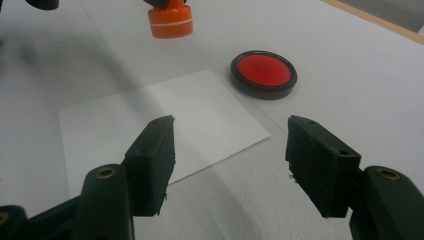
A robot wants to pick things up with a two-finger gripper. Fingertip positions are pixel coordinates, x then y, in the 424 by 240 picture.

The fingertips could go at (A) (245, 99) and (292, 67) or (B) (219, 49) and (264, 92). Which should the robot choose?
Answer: A

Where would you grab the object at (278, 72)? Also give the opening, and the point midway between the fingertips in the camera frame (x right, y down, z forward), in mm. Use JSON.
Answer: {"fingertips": [[221, 66], [304, 87]], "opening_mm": 90, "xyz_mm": [53, -45, 230]}

